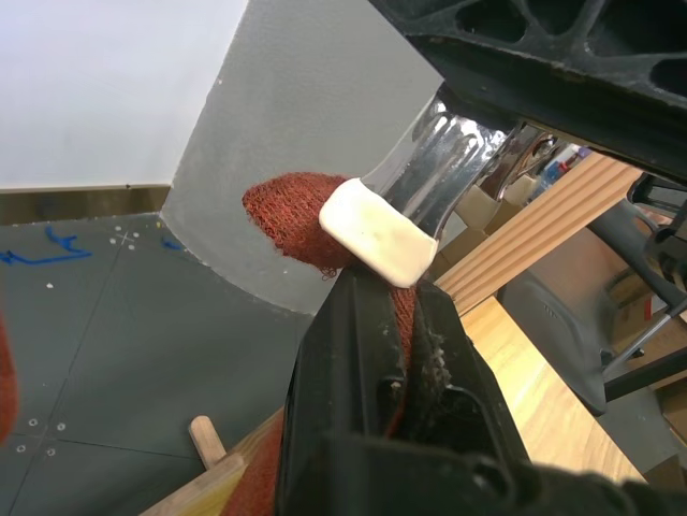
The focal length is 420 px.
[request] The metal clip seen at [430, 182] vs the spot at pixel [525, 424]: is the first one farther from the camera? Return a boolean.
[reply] false
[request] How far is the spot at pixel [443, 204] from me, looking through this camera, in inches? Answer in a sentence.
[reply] The distance from the camera to the spot at pixel [443, 204] is 2.9in.
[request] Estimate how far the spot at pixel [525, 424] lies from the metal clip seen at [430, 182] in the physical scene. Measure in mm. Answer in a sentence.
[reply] The estimated distance from the spot at pixel [525, 424] to the metal clip seen at [430, 182] is 359mm.
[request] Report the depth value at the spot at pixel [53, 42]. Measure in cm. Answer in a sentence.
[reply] From the lens, the spot at pixel [53, 42] is about 58.3cm away.
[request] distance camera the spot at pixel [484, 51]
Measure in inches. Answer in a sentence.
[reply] The spot at pixel [484, 51] lies at roughly 2.4in from the camera.
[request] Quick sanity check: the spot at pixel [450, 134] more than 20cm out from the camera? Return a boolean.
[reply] false
